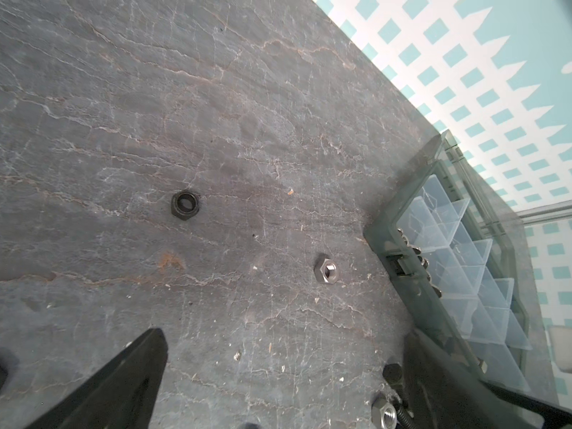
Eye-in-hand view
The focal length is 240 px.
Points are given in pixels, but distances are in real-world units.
> Tell me the distance between the spot at column 103, row 142 and the spot at column 160, row 141. Say it as you would aloud.
Four centimetres.
> Tell me the distance between the spot at column 48, row 236 and the spot at column 20, row 389. Say it as you would aloud.
Eight centimetres.
> Tell me the distance between the spot at column 190, row 271 and the spot at column 96, row 356. Say it as you would aloud.
Seven centimetres.
> Would you say the spot at column 96, row 356 or the spot at column 103, row 142 is farther from the camera?
The spot at column 103, row 142.
